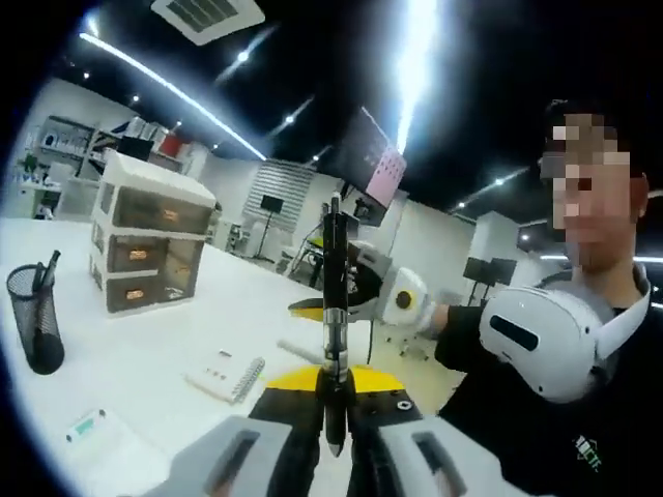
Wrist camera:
Q: Work out how far the spot at x=254, y=381 is from the camera's viewpoint. (in meters) Number only.
A: 0.26
Q: The spot at x=518, y=273 is how far from the spot at x=491, y=150? (in meters) Number only.
A: 2.50
Q: Along the viewing direction, how far away is the spot at x=477, y=228? (in meters) Number only.
A: 3.83
Q: Estimate how far from the lens the spot at x=491, y=150 is. (in meters) Number only.
A: 2.09
Q: is the camera less than 2 meters away from the spot at x=518, y=273
A: No
Q: The spot at x=460, y=143 vs the spot at x=278, y=117: is the first one nearer the camera?
A: Yes
Q: does the spot at x=289, y=108 exceed 6 meters in distance from the camera
A: No
